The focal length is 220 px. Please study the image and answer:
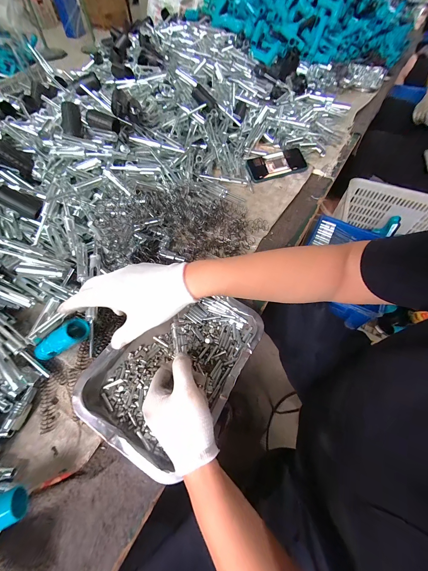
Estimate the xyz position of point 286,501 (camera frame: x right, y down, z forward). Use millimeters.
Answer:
(132, 391, 409)

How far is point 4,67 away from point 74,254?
2.21 meters

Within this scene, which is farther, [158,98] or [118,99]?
[158,98]

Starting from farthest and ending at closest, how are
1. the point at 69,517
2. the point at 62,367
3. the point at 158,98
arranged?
the point at 158,98
the point at 62,367
the point at 69,517

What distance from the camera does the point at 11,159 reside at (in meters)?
0.42

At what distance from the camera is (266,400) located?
0.84 m

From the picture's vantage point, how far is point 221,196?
0.56m

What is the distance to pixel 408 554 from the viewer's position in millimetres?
165

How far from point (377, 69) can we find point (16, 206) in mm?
1501

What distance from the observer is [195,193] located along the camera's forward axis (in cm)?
54.4

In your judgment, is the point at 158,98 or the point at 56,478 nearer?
the point at 56,478

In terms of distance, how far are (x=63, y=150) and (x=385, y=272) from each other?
24.58 inches

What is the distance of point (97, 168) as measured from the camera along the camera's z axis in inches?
19.32

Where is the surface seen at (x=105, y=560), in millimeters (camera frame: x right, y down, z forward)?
(-119, 301, 248)

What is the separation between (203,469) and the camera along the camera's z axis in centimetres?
22.1

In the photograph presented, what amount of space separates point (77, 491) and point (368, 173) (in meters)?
1.40

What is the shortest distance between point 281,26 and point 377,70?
0.47 meters

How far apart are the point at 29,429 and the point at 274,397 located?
0.75 m

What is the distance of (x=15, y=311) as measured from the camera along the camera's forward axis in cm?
39.9

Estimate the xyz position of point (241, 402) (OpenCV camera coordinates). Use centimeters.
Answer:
(10.1, 42.7, 82.2)

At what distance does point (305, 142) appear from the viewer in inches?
25.73

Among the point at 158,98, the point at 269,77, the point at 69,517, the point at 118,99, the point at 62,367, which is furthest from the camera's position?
the point at 269,77

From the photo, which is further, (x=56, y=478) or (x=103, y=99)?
(x=103, y=99)
